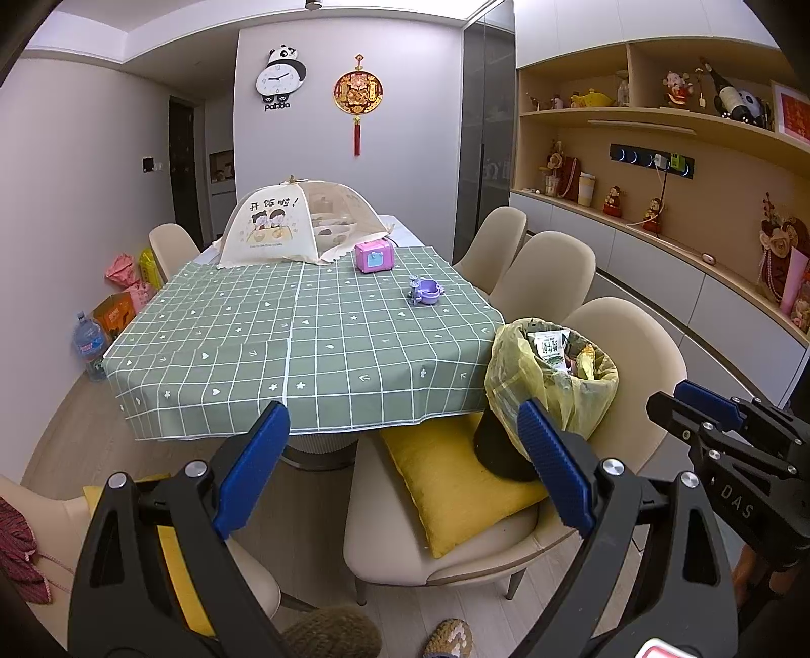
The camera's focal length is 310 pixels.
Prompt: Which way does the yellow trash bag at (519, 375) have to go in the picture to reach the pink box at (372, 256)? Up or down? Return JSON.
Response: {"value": "up"}

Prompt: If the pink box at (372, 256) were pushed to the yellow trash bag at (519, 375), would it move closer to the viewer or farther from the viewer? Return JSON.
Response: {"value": "closer"}

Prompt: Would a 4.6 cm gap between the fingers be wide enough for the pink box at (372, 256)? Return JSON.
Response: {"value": false}

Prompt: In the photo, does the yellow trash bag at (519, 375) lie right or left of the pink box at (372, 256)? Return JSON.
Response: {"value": "right"}

